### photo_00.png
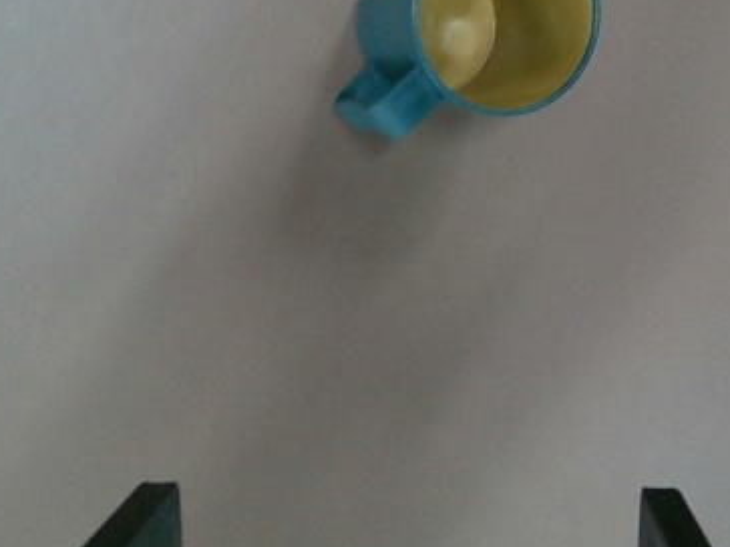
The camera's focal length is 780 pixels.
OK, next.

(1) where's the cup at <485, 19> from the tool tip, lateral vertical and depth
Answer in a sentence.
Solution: Seen from the gripper's frame, the fingertips reach the cup at <485, 19> by moving 2.3 centimeters right, 13.9 centimeters up and 25.4 centimeters forward.
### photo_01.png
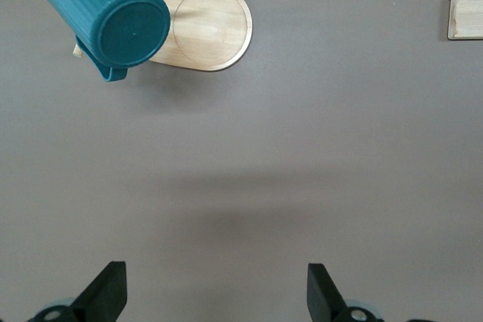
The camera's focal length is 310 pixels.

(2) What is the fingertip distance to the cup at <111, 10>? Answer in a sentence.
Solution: Right now, the cup at <111, 10> is 20.3 centimeters from the gripper tips.
